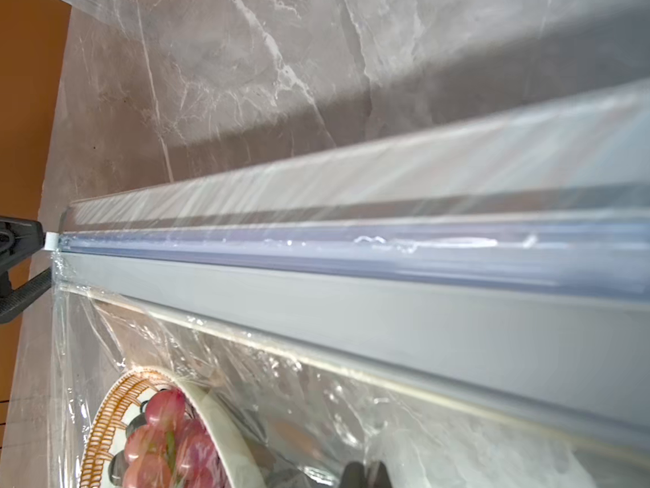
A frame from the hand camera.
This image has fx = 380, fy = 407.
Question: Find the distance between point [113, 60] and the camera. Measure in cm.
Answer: Approx. 45.0 centimeters.

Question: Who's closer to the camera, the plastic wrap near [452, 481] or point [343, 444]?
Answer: The plastic wrap near [452, 481].

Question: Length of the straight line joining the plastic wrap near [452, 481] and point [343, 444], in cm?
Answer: Approx. 4.8 centimeters.

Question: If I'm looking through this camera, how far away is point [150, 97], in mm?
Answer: Approx. 361 millimeters.

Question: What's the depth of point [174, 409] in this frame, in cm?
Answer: Approx. 19.8 centimeters.

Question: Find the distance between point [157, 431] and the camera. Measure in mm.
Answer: Approx. 200 millimeters.

